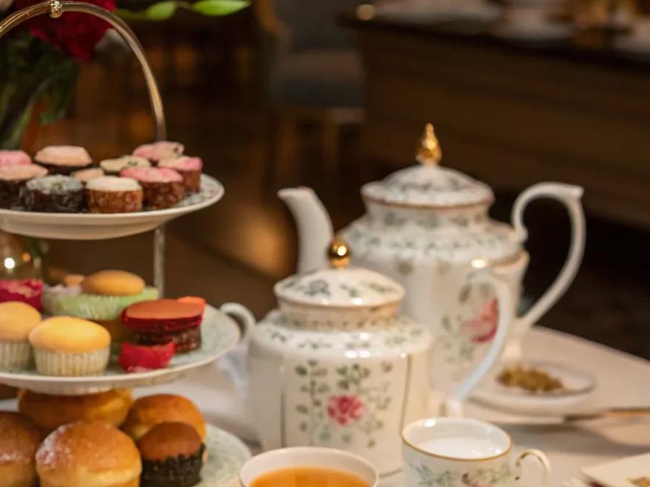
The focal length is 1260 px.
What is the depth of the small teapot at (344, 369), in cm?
114.3
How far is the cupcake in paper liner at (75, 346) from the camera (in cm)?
104.0
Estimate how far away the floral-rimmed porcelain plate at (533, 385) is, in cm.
135.0
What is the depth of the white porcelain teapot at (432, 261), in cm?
134.6
